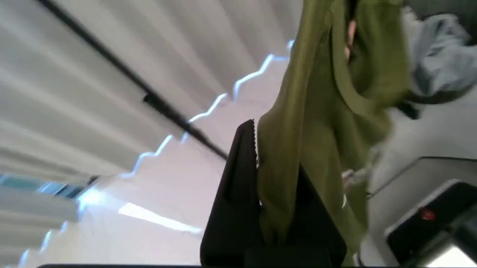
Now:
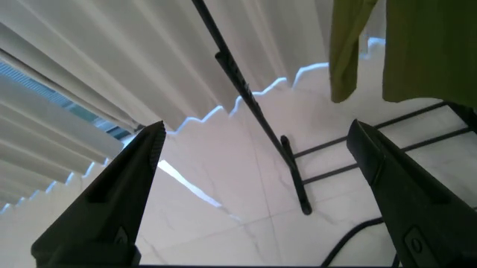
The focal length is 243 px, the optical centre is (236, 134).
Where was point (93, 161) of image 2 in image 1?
[49, 230]
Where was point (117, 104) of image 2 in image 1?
[61, 163]
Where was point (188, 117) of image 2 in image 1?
[141, 155]
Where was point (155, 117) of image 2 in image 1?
[107, 164]
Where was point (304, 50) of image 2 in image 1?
[235, 65]
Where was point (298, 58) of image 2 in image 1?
[231, 73]
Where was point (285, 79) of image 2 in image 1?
[226, 94]
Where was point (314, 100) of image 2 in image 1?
[256, 108]
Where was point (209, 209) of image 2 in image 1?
[185, 241]
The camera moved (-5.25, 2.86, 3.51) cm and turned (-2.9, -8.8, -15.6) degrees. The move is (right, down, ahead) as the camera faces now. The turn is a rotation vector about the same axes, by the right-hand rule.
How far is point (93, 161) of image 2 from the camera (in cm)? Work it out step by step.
Same point in image 1: (49, 230)
Lens distortion: small
With the camera's turn undone = (49, 230) rotated by (2.9, 8.8, 15.6) degrees = (90, 165)
Parallax in y = 165 - 161 = 4 px, too small to triangulate
Estimated depth ≈ 173.7 cm
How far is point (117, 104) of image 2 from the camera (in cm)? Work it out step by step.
Same point in image 1: (61, 163)
Lens distortion: small
With the camera's turn undone = (61, 163) rotated by (2.9, 8.8, 15.6) degrees = (112, 110)
Parallax in y = 110 - 104 = 6 px, too small to triangulate
Estimated depth ≈ 148.2 cm
